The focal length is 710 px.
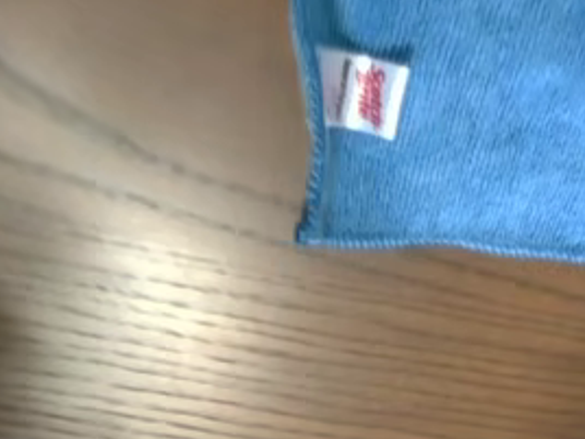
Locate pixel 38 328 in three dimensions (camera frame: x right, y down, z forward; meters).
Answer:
(-0.079, 0.035, 0.234)

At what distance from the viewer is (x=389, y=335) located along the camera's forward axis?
23.8cm

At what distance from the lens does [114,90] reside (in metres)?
0.204

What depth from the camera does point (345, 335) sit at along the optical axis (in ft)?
0.779

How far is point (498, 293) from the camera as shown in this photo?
9.13 inches

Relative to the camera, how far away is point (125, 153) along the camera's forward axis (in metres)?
0.211

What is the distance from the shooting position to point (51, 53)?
20.0cm

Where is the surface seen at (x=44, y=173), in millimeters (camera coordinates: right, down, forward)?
(-70, -13, 214)

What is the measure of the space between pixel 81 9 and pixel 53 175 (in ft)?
0.157

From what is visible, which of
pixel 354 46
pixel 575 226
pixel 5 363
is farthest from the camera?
pixel 5 363

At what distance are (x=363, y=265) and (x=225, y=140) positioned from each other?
0.058m

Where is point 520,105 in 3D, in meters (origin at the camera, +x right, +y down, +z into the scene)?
(0.067, -0.033, 0.204)

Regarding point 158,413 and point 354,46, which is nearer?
point 354,46

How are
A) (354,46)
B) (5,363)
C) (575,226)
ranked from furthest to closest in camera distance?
(5,363)
(575,226)
(354,46)

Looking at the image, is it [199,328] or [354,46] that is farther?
[199,328]

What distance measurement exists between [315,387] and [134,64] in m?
0.121

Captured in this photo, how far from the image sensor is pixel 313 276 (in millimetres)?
228

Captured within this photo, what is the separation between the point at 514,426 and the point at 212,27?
17.5cm

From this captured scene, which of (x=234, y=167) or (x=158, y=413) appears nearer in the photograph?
(x=234, y=167)

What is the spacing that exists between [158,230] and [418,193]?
0.079 m

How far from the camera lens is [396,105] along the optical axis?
0.197 metres

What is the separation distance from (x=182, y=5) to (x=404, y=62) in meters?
0.062

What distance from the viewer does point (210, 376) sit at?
24.3cm
